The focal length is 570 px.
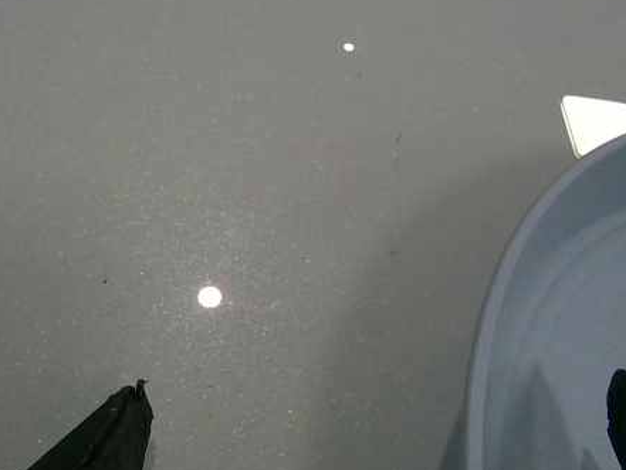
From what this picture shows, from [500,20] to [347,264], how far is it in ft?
0.38

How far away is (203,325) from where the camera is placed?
11.8 cm

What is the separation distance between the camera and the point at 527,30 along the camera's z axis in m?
0.19

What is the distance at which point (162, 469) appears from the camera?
0.10 metres

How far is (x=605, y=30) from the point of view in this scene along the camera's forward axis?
0.20 meters

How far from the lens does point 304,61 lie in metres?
0.17

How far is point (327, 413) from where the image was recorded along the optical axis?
0.361ft

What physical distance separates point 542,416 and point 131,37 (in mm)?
145

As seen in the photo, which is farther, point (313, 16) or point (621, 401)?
point (313, 16)

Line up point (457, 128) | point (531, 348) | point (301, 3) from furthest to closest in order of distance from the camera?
1. point (301, 3)
2. point (457, 128)
3. point (531, 348)

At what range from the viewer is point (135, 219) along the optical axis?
0.13 m

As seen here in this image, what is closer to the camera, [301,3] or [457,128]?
[457,128]

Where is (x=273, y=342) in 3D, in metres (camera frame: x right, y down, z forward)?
(-0.008, 0.023, 0.118)

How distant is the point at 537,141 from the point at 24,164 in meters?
0.14

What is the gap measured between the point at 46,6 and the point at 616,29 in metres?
0.19

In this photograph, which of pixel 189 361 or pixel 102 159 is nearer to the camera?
pixel 189 361

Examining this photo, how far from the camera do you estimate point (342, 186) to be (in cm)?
14.5

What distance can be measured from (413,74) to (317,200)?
0.06 metres

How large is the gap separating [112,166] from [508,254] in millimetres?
94

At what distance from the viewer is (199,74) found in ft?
0.53

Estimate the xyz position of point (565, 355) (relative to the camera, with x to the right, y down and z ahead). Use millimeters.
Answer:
(53, 26, 118)

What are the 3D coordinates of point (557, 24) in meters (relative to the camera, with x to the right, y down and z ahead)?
(0.085, -0.073, 0.199)

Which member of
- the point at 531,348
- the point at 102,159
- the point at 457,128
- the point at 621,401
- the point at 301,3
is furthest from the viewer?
the point at 301,3
